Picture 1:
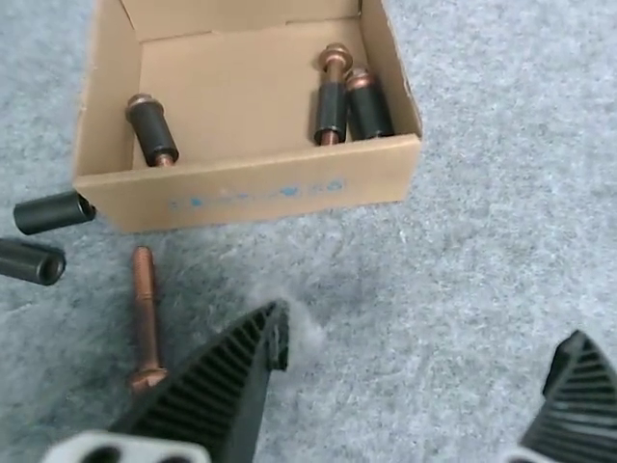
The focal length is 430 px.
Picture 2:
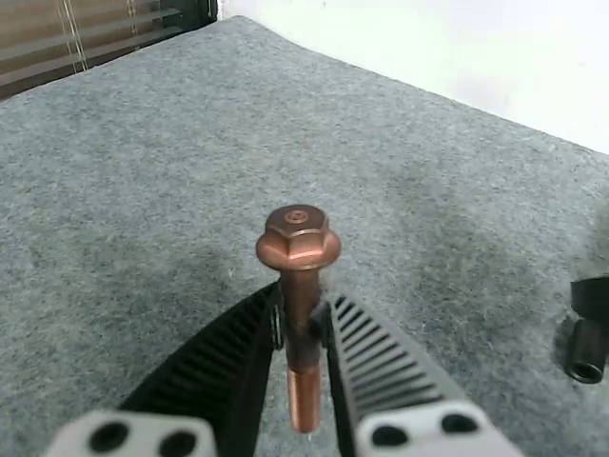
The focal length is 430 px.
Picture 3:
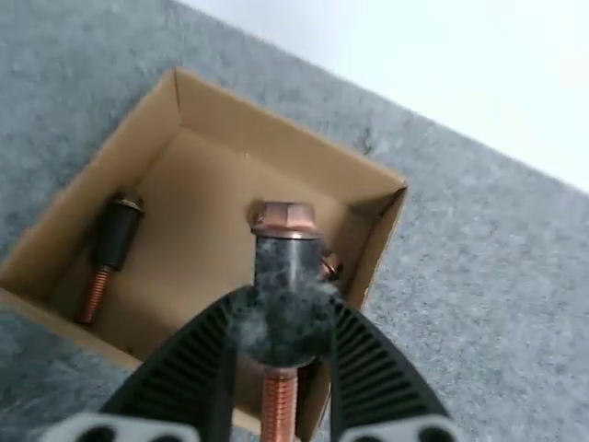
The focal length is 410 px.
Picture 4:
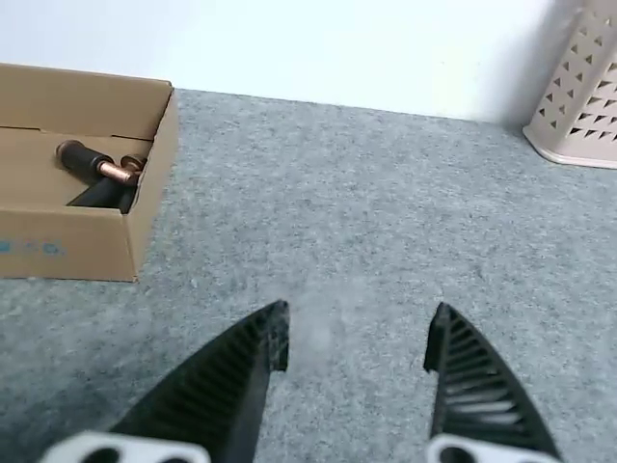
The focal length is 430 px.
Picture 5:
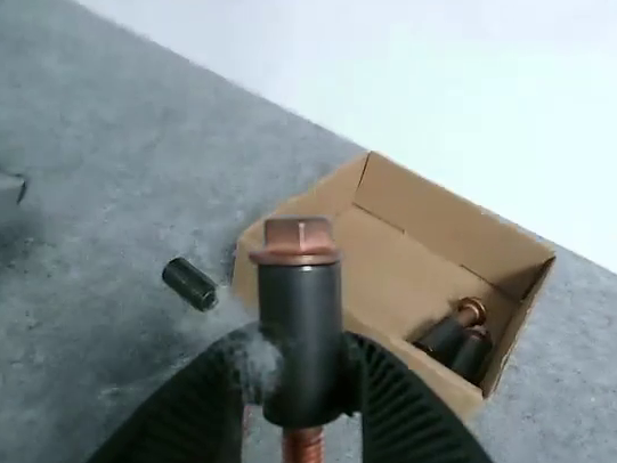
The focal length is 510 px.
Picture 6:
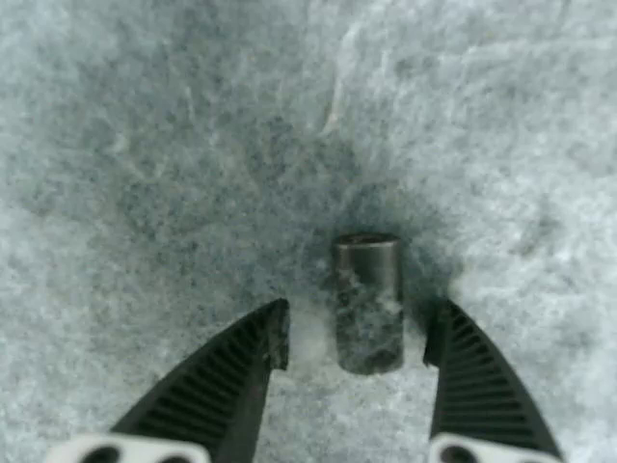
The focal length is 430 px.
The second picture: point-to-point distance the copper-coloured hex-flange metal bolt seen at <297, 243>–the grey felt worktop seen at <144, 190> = 9.8 in
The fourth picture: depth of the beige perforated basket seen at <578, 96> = 15.8 in
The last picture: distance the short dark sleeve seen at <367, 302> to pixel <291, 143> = 1.8 in
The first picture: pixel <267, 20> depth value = 11.5 in
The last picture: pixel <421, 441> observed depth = 5.0 in
